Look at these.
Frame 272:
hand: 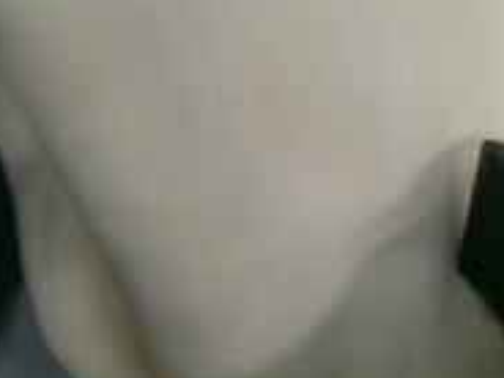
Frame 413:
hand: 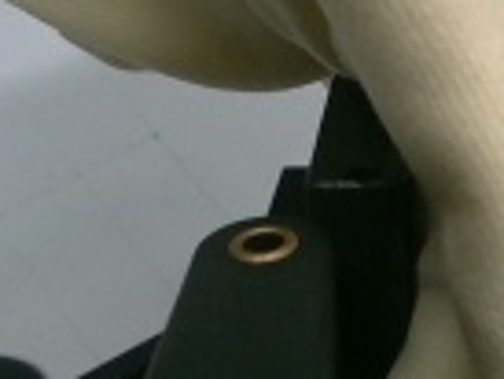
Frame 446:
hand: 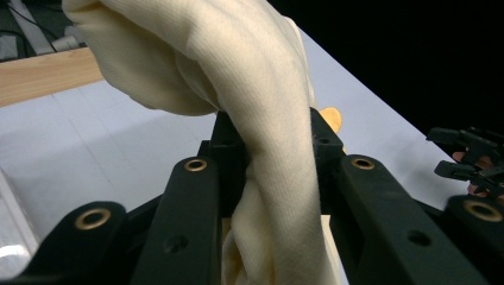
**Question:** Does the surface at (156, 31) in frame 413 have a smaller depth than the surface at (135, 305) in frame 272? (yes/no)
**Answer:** no

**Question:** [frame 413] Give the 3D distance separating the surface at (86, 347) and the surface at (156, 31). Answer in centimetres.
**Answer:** 16.6

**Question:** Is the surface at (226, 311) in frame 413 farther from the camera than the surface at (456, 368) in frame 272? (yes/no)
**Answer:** no

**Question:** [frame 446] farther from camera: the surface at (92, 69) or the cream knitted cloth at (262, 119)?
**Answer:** surface at (92, 69)

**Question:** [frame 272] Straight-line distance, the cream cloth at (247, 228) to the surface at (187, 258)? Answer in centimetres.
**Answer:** 1.0

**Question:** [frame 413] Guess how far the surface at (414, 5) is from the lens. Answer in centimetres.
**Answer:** 7.0

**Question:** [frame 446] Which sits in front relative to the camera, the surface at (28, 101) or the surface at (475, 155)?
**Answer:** surface at (28, 101)

